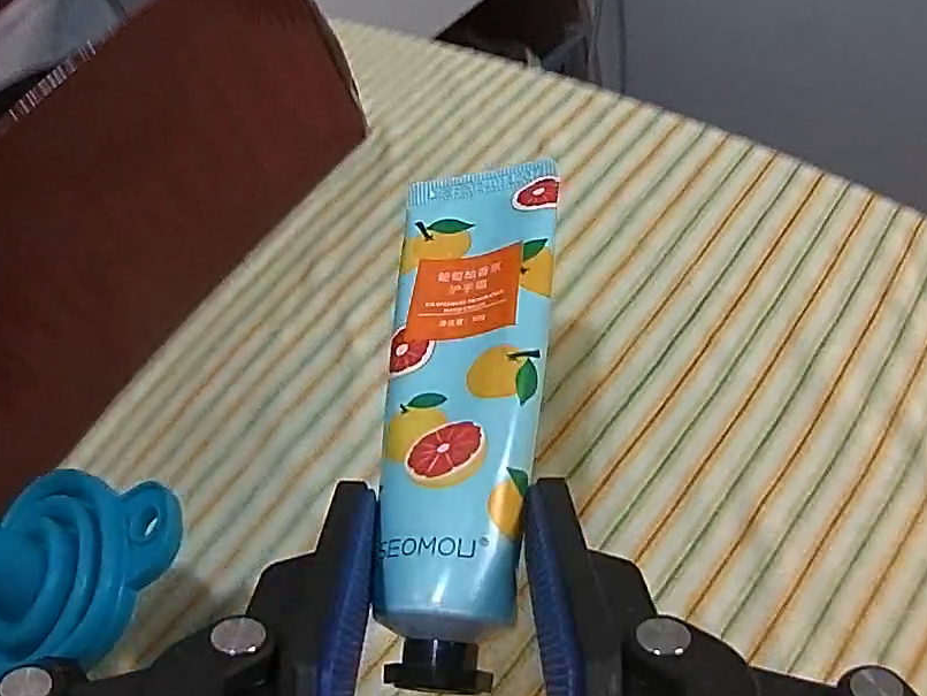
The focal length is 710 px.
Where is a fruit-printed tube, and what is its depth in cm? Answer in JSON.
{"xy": [464, 405], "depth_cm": 10.7}
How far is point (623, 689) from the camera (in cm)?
6.7
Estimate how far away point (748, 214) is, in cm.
20.5
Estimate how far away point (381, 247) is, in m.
0.237
